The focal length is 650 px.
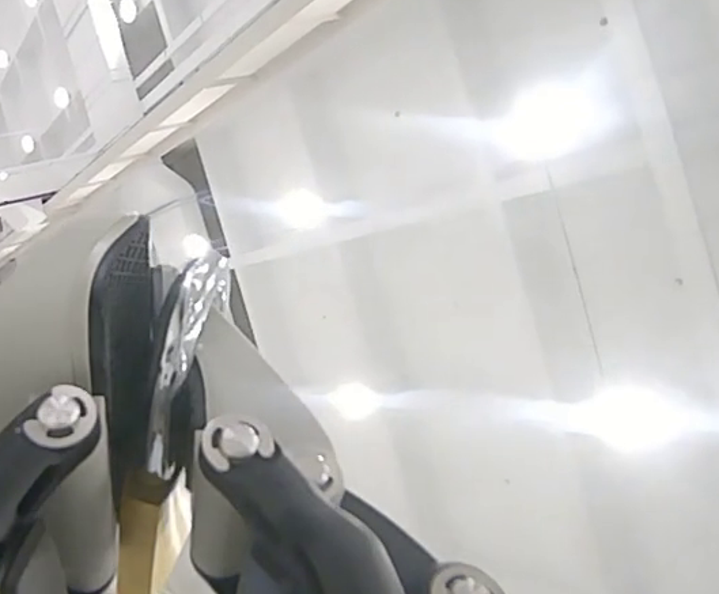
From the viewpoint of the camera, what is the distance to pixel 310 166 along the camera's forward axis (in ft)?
25.163

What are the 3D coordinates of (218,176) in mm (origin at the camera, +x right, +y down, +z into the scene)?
(-1835, -1624, 8586)

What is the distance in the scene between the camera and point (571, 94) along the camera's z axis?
588.5 centimetres

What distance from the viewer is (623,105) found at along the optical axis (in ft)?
18.617

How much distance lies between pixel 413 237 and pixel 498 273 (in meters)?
0.920

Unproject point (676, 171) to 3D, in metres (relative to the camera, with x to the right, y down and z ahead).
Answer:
(2.309, -0.939, 5.600)

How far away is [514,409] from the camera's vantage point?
7048 mm

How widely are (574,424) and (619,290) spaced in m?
1.369

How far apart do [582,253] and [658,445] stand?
1.743 metres

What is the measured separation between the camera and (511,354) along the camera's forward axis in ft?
22.654

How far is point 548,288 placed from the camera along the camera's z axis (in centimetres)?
654.2

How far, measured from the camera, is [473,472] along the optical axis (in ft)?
24.596

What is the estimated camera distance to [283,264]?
8.325 m

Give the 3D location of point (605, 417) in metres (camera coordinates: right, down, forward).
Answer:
(2.116, 1.070, 6.561)

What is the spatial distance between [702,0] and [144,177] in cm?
673.4

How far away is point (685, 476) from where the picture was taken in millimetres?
6300
